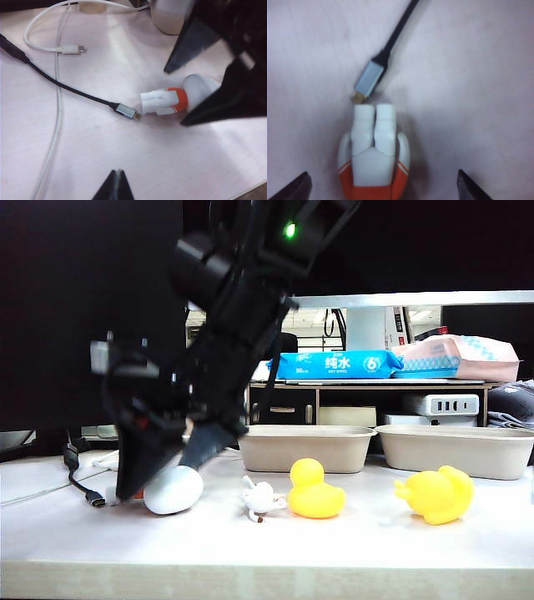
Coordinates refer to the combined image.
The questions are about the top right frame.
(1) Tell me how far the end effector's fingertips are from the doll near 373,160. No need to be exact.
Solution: Around 1 centimetre to the doll near 373,160.
